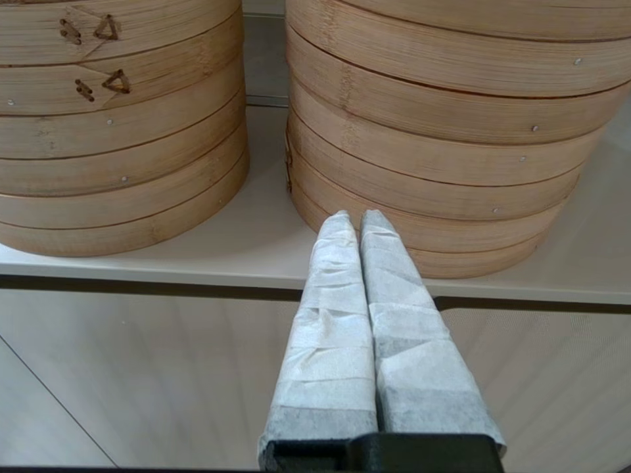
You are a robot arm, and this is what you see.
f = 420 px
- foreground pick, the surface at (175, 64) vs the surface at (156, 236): The surface at (175, 64)
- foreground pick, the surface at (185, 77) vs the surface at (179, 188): The surface at (185, 77)
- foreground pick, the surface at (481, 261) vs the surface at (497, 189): The surface at (497, 189)
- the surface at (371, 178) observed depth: 25 cm
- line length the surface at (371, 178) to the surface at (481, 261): 9 cm
